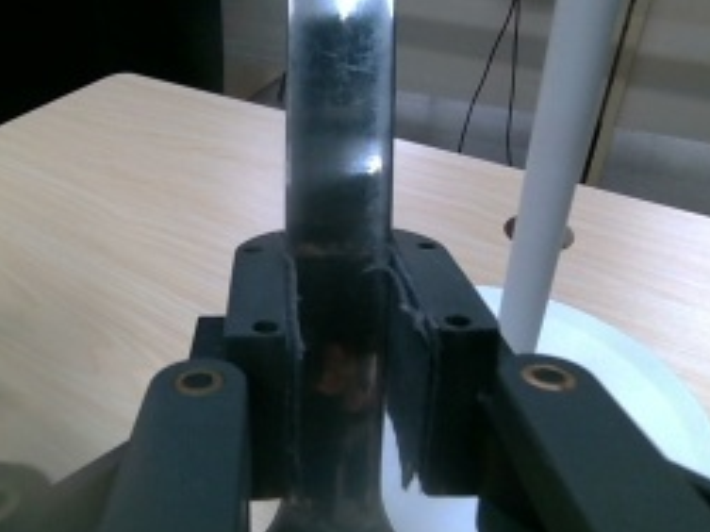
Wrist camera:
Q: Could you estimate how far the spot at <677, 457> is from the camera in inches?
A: approximately 12.5in
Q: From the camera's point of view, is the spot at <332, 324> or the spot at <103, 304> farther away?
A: the spot at <103, 304>
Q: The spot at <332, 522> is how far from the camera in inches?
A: approximately 3.6in
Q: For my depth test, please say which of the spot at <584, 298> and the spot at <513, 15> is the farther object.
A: the spot at <513, 15>
